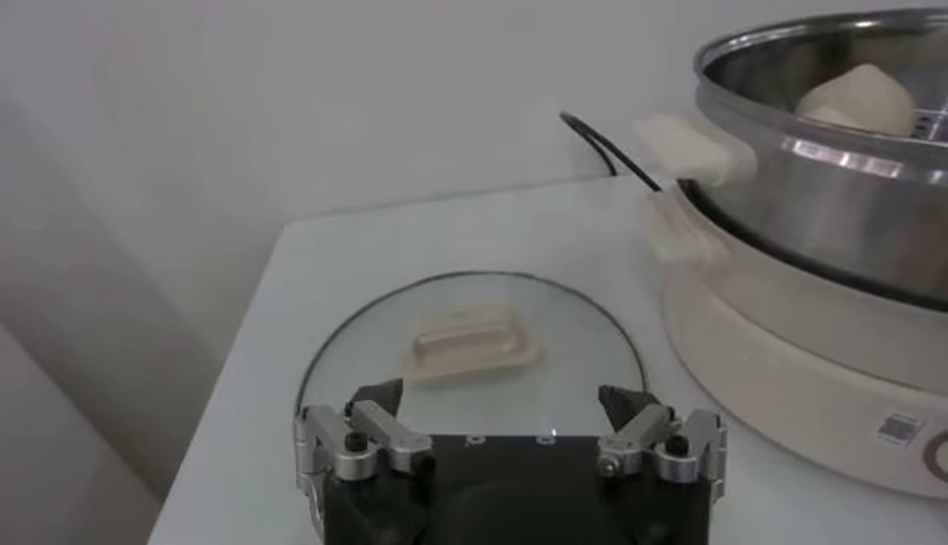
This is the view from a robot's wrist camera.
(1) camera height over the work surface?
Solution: The camera is at 0.308 metres.
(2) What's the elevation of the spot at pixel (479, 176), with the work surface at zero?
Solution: Its height is 0.023 metres.
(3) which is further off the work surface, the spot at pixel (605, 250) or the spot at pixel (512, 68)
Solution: The spot at pixel (512, 68) is higher.
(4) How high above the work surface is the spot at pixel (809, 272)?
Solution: It's 0.141 metres up.
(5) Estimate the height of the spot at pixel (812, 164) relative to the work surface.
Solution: It's 0.193 metres up.
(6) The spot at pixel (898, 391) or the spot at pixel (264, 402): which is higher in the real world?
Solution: The spot at pixel (898, 391) is higher.
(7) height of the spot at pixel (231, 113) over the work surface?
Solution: It's 0.142 metres up.
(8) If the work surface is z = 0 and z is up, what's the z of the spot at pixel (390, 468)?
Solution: Its height is 0.193 metres.
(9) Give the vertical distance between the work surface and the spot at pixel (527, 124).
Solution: It's 0.082 metres up.
